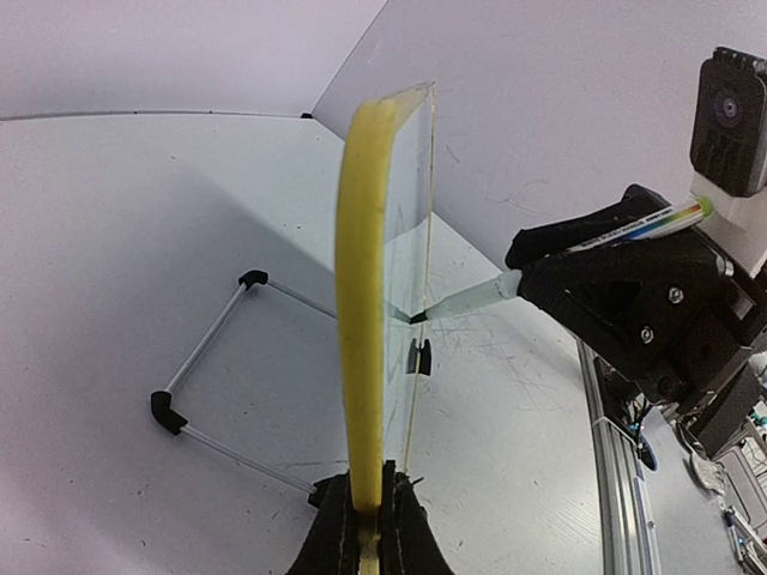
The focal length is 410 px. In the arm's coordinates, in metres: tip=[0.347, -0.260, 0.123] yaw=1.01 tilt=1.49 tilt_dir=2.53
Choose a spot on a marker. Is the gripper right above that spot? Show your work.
Marker: pixel (672, 218)
Going straight down, the gripper lands: below the picture
Offset right in the picture ~ 0.085 m
Offset up in the picture ~ 0.081 m
Picture right, in the arm's axes = (cos(yaw), sin(yaw)) = (cos(1.01), sin(1.01)) = (0.532, 0.847)
Picture up, in the arm's axes = (-sin(yaw), cos(yaw)) = (-0.847, 0.532)
Move = offset right * picture right + offset up * picture up = 0.085 * (0.532, 0.847) + 0.081 * (-0.847, 0.532) = (-0.023, 0.115) m
Target = tip + move = (0.347, -0.260) + (-0.023, 0.115) = (0.324, -0.145) m
Length of the move = sqrt((-0.023)**2 + 0.115**2) = 0.117 m
Lined up (within 0.02 m)? 0.117 >= 0.02, so no
